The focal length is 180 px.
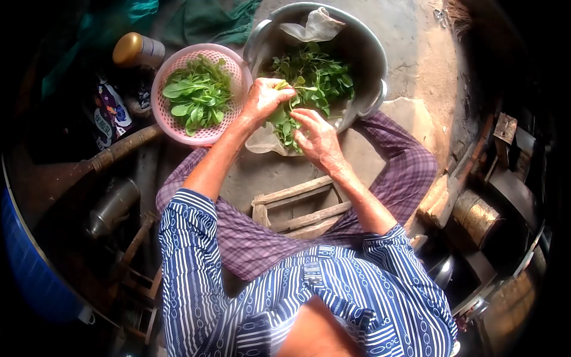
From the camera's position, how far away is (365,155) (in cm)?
74.7

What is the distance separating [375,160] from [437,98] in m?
0.566

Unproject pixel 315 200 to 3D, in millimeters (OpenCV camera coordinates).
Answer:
(172, 77, 838)

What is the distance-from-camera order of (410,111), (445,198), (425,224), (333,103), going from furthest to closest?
(425,224) → (445,198) → (410,111) → (333,103)

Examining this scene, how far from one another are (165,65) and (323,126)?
0.492 meters

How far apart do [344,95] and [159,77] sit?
0.597m

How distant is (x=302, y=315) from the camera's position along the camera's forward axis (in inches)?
7.34

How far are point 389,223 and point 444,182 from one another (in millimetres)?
1018

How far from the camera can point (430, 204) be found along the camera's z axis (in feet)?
2.847

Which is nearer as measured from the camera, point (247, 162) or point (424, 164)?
point (424, 164)

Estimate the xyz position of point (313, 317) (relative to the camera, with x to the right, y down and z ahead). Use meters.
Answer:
(0.043, 0.166, 0.179)

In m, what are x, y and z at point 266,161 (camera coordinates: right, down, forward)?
(-0.047, -0.090, 0.740)

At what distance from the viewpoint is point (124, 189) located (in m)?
0.680

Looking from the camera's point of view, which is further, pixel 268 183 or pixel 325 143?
pixel 268 183

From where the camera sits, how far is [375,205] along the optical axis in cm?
30.2

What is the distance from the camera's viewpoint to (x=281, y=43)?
429 mm

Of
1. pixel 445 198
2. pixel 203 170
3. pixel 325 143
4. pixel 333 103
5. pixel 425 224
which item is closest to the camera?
pixel 203 170

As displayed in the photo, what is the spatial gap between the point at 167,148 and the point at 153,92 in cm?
33.3

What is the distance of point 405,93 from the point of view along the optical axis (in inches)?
24.32

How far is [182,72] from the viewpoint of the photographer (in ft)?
1.495

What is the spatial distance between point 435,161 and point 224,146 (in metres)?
0.435

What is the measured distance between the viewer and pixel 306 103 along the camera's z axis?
21.62 inches

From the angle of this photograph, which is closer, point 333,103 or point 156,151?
point 333,103
